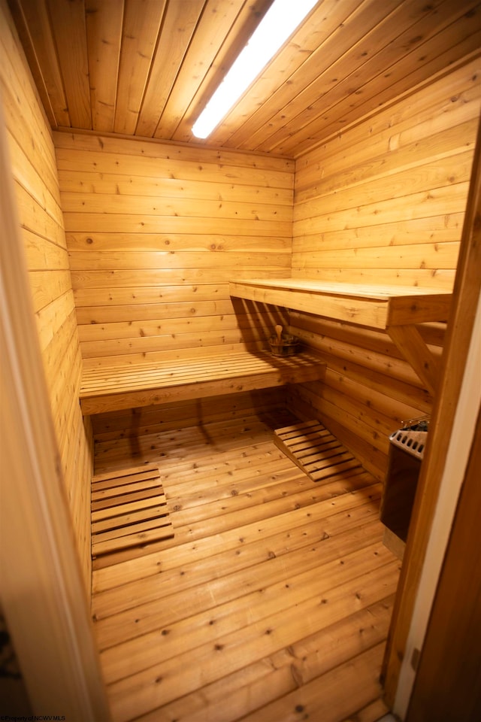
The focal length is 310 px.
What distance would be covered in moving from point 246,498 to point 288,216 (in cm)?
275

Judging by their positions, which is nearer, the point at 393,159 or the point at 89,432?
the point at 393,159

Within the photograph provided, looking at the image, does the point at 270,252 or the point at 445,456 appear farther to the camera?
the point at 270,252

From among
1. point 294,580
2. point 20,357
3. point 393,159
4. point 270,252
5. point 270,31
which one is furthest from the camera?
point 270,252

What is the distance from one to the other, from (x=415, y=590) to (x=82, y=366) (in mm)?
2755

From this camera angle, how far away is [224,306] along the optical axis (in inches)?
128

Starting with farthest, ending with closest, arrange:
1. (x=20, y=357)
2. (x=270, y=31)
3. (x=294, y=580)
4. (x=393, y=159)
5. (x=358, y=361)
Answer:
(x=358, y=361) > (x=393, y=159) > (x=294, y=580) > (x=270, y=31) > (x=20, y=357)

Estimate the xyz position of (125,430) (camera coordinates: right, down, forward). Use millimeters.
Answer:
(-1163, 701, 3156)

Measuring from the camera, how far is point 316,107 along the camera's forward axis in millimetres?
2135

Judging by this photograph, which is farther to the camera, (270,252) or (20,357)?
(270,252)

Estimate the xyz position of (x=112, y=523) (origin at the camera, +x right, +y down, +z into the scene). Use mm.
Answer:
(-846, 1070, 2068)

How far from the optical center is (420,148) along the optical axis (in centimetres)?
189

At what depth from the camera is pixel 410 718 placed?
43.7 inches

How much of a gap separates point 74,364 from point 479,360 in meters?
2.36

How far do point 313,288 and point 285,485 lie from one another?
1518 millimetres

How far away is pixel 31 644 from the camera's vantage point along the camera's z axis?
618 mm

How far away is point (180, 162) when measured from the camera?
2.78 metres

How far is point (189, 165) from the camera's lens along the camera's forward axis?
9.23ft

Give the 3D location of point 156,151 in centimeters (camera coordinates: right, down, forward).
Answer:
(-72, -180, 269)

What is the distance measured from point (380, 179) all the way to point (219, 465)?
2532 mm

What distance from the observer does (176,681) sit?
4.21ft

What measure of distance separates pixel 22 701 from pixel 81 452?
1525 millimetres

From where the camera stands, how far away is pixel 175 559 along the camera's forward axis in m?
1.84
